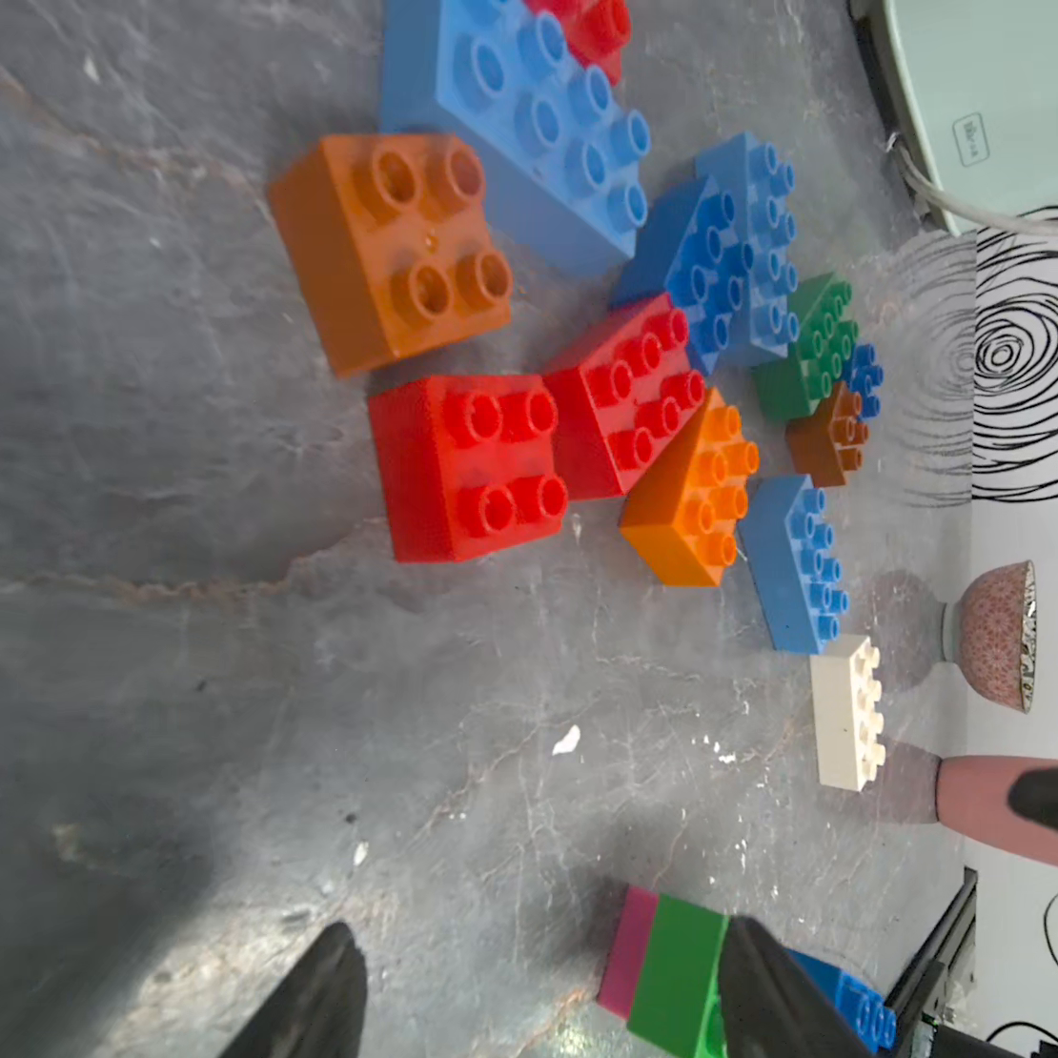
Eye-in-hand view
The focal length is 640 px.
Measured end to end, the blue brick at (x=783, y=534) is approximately 7.0 centimeters.
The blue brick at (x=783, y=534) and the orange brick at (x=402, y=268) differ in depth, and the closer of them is the orange brick.
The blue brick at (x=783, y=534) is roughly 3.0 centimeters across.
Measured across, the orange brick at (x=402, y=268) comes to 3.6 centimeters.
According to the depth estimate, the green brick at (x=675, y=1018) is 16.2 centimeters from the camera.
